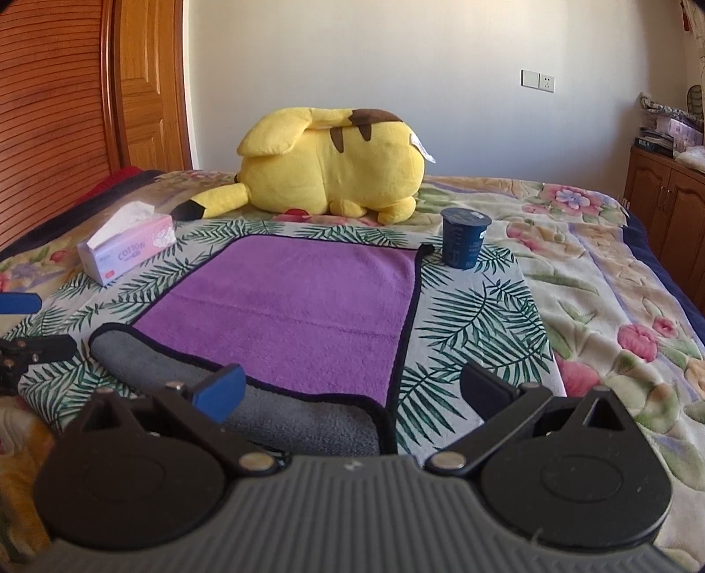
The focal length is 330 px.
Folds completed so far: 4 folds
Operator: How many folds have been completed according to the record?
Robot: 4 folds
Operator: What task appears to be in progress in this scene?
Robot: Folding or unfolding a towel.
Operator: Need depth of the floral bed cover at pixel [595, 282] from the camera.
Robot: 0.414m
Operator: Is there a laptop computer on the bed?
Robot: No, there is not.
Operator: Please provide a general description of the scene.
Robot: A bed with a floral cover stands in a room with a pale wall and wooden furniture. A leaf-patterned cloth lies on the bed, with a purple and grey towel spread on top of it. A large yellow plush toy, a pink tissue box and a dark blue container are arranged around the towel, and dark gripper parts are visible in the foreground.
